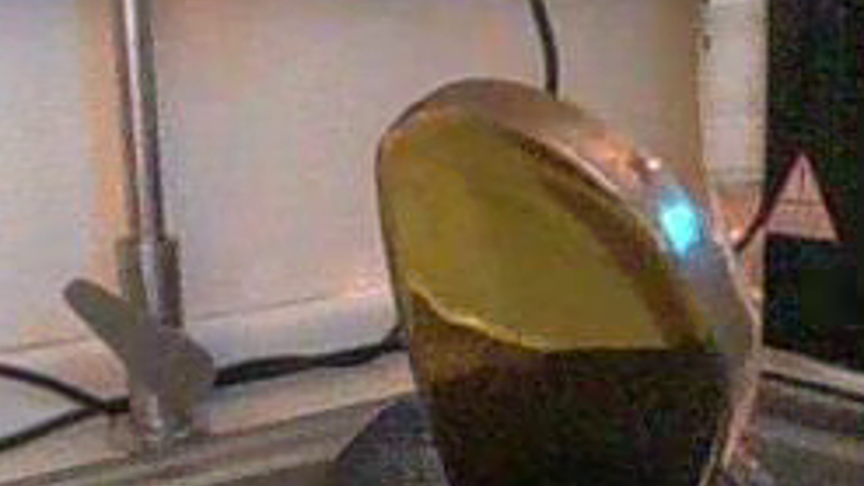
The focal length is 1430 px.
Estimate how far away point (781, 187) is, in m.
0.698
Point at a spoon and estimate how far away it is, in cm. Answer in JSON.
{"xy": [564, 344], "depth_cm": 7.4}
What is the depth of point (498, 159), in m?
0.073
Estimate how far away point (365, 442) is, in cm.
8.9
